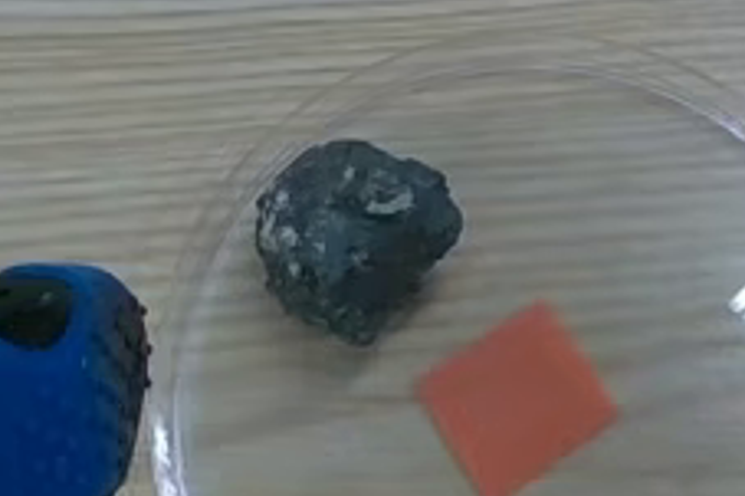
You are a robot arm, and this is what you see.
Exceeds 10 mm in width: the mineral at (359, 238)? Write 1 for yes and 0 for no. 1
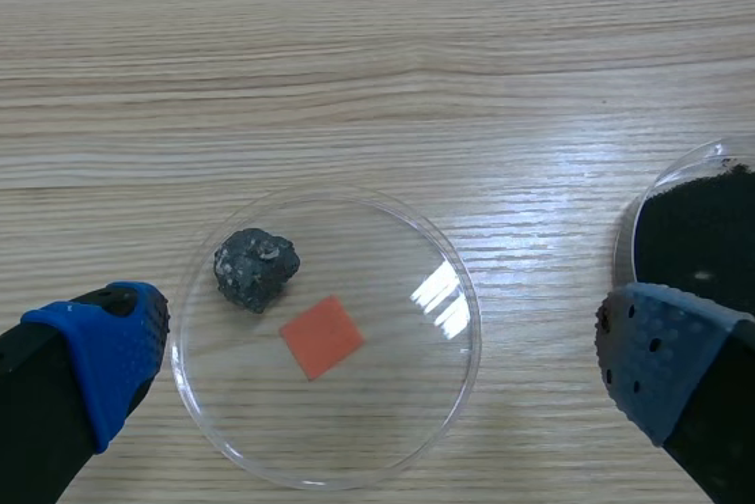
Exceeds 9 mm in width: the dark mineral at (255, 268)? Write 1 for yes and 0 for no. 1
